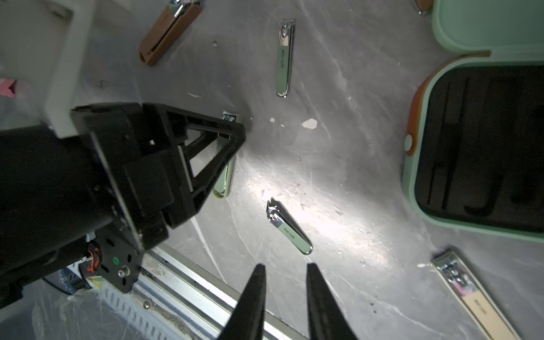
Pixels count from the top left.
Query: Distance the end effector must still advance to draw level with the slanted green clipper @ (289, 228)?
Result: 3.1 inches
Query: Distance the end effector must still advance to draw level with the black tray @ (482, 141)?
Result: 2.5 inches
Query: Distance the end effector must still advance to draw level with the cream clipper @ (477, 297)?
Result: 1.2 inches
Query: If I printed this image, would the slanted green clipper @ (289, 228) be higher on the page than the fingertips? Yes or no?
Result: yes
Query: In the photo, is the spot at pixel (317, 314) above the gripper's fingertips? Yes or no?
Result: no
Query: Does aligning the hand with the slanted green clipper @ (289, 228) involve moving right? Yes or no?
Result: yes
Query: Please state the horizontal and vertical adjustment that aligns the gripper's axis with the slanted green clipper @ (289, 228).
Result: 0.5 inches right, 1.8 inches down
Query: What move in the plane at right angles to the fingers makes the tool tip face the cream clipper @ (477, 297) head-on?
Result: 6.2 inches right, 2.6 inches down
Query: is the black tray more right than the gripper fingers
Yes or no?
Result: yes
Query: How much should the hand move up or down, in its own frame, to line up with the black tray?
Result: 1.7 inches up
